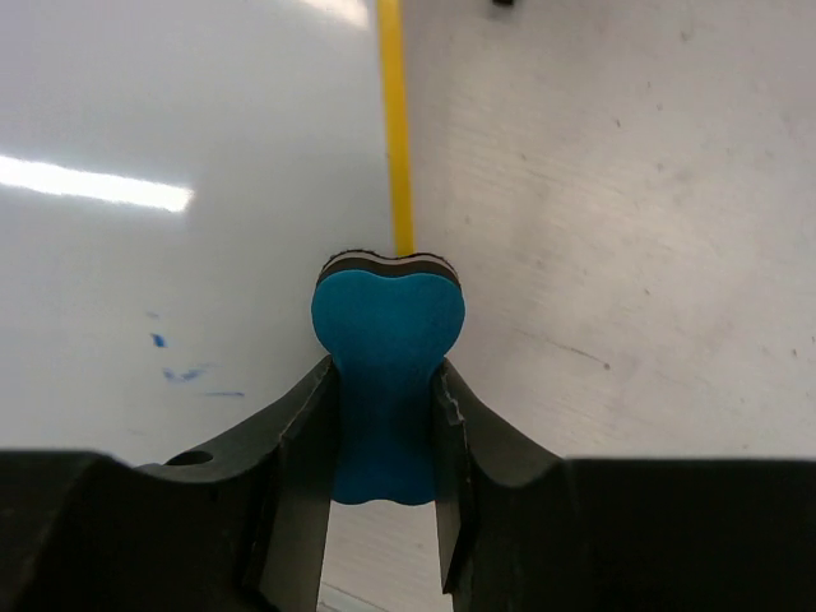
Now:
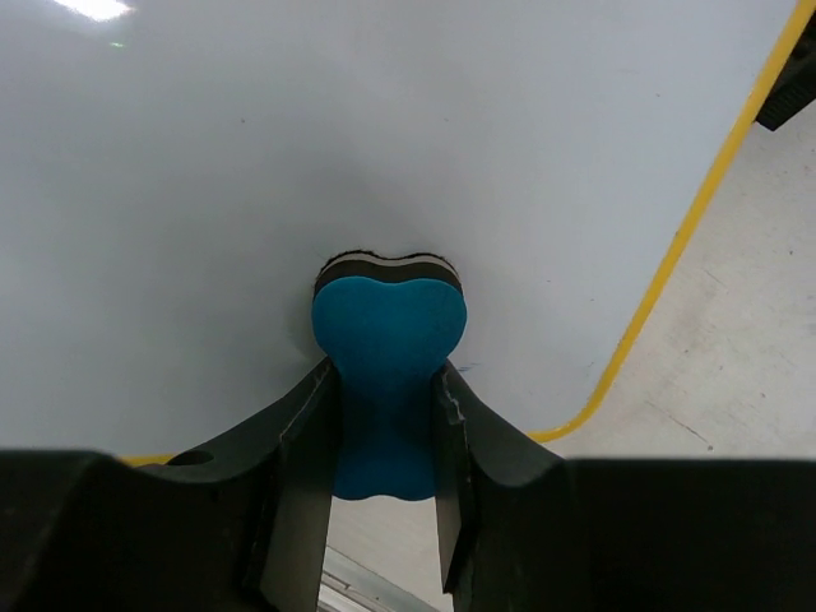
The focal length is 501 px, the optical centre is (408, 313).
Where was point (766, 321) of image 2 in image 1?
[618, 206]
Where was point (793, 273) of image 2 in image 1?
[628, 144]
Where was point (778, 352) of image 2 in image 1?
[645, 237]
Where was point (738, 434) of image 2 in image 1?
[634, 343]
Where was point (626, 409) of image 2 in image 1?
[494, 344]
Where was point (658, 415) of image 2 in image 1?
[532, 342]
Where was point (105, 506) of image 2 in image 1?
on the gripper
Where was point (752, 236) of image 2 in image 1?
[565, 117]
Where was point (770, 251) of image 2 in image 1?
[591, 128]
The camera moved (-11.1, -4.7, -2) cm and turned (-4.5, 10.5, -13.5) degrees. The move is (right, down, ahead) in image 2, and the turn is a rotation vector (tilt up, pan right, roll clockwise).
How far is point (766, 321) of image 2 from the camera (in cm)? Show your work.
In image 1: (618, 206)
Lens distortion: small
With the camera's turn undone = (618, 206) rotated by (4.5, -10.5, 13.5) degrees = (542, 212)
Disparity in x = 542 - 766 = -224 px
Pixels from centre = 542 - 408 = 134 px
Depth = (focal length * move right - pixels from centre * move ahead) / disparity = (501 * (-11.1) - 134 * (-2)) / (-224) = (-5561.1 - (-268)) / (-224) = -5293.1 / (-224) = 23.6 cm
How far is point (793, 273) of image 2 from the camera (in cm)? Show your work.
In image 1: (628, 144)
Lens distortion: small
With the camera's turn undone = (628, 144) rotated by (4.5, -10.5, 13.5) degrees = (566, 156)
Disparity in x = 566 - 793 = -227 px
Pixels from centre = 566 - 408 = 158 px
Depth = (focal length * move right - pixels from centre * move ahead) / disparity = (501 * (-11.1) - 158 * (-2)) / (-227) = (-5561.1 - (-316)) / (-227) = -5245.1 / (-227) = 23.1 cm
